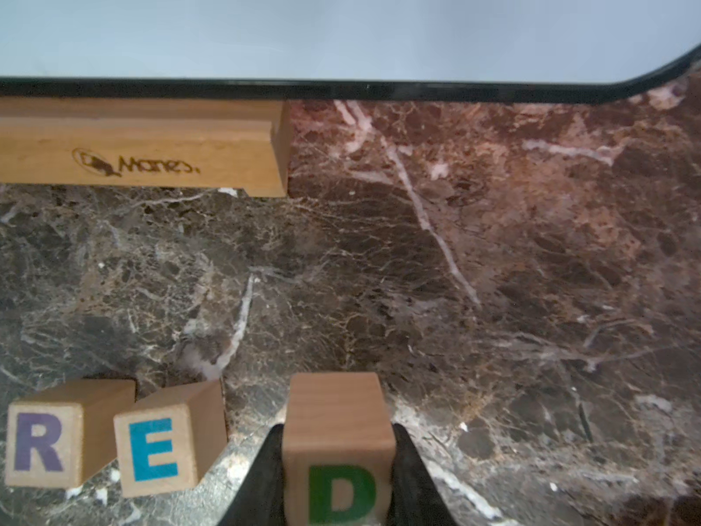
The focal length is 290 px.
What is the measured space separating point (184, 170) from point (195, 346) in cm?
8.2

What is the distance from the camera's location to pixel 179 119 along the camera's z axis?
0.082m

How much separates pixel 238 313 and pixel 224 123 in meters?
0.083

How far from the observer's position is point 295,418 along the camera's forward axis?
8.2cm

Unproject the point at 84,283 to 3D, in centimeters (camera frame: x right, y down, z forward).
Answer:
(-12.9, 0.9, 13.5)

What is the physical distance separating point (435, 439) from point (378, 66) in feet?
0.458

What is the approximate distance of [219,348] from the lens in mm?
135

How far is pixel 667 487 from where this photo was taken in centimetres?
13.6

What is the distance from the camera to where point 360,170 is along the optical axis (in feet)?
0.466

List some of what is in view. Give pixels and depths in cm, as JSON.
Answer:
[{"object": "veined brown marble desk", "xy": [509, 272], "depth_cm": 14.1}]

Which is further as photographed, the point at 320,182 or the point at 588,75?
the point at 320,182

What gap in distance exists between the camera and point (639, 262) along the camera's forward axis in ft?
0.468

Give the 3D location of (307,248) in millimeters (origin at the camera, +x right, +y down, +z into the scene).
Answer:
(-21, -6, 139)

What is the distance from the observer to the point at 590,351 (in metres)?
0.139

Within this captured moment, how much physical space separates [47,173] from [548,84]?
0.509ft

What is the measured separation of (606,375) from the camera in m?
0.139
